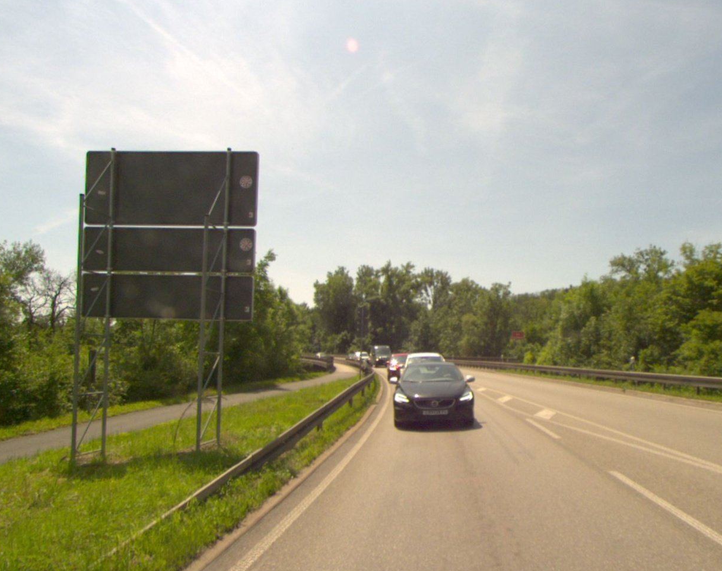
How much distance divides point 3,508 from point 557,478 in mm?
6796

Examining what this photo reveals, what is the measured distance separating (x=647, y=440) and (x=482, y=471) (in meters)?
4.07

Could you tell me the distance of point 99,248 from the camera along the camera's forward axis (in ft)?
32.7

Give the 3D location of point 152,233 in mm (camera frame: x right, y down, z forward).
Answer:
(-3354, -785, 9802)

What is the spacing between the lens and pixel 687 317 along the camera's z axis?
924 inches

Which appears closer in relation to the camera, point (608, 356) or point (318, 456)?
point (318, 456)

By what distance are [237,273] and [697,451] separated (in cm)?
819

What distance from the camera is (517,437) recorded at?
10254 mm

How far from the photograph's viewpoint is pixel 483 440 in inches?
395

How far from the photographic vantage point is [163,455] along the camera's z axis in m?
9.12

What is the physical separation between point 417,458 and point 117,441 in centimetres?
718

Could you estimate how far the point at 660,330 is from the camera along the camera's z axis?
2278 cm

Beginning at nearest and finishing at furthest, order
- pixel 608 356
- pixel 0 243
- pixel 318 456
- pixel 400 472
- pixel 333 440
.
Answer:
pixel 400 472 → pixel 318 456 → pixel 333 440 → pixel 0 243 → pixel 608 356

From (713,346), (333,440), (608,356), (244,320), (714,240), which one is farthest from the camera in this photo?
(714,240)

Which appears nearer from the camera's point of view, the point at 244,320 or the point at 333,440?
the point at 244,320

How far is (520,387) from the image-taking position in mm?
23797

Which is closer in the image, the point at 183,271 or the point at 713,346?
the point at 183,271

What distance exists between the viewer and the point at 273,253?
28042 mm

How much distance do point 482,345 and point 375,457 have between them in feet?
206

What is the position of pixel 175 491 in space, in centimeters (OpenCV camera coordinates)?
(-219, 252, 662)

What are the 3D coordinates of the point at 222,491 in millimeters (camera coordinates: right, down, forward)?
(-1440, 2209, 5764)

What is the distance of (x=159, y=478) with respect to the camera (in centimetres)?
712

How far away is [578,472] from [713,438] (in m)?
4.09
